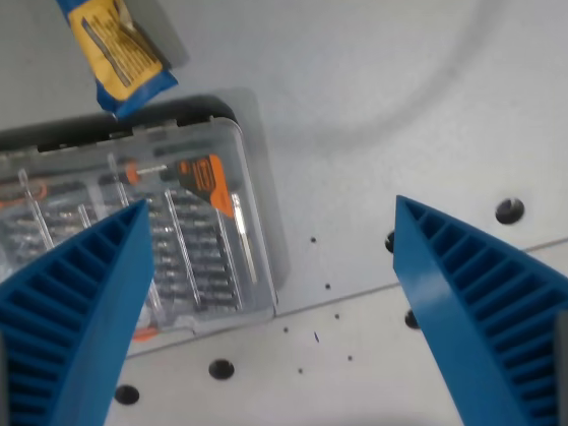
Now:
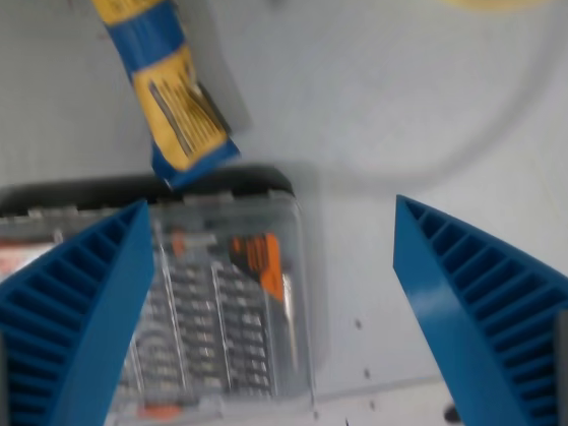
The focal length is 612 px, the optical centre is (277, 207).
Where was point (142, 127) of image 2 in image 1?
[88, 69]
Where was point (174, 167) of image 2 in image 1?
[115, 98]
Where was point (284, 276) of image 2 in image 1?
[231, 193]
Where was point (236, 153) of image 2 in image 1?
[174, 83]
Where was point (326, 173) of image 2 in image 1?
[262, 97]
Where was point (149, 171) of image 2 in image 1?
[98, 107]
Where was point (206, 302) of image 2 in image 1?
[165, 226]
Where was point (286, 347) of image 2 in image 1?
[244, 262]
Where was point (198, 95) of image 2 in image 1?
[131, 30]
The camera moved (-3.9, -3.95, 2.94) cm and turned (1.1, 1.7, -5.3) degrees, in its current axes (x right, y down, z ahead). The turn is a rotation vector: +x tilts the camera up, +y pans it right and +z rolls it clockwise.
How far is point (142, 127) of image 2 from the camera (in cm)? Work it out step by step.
Match in image 1: (88, 69)
Lens distortion: small
With the camera's turn undone = (88, 69) rotated by (-1.1, -1.7, 5.3) degrees = (82, 62)
Disparity in y = 62 - 127 = -65 px
Pixels from centre = 62 - 207 = -145 px
Depth = (focal length * move down - pixels from centre * move ahead) / disparity = (612 * (-3.95) - (-145) * 2.94) / (-65) = (-2417.4 - (-426.3)) / (-65) = -1991.1 / (-65) = 30.6 cm
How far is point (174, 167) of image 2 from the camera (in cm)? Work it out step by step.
Match in image 1: (115, 98)
Lens distortion: small
With the camera's turn undone = (115, 98) rotated by (-1.1, -1.7, 5.3) degrees = (106, 94)
Disparity in y = 94 - 167 = -73 px
Pixels from centre = 94 - 207 = -113 px
Depth = (focal length * move down - pixels from centre * move ahead) / disparity = (612 * (-3.95) - (-113) * 2.94) / (-73) = (-2417.4 - (-332.22)) / (-73) = -2085.18 / (-73) = 28.6 cm
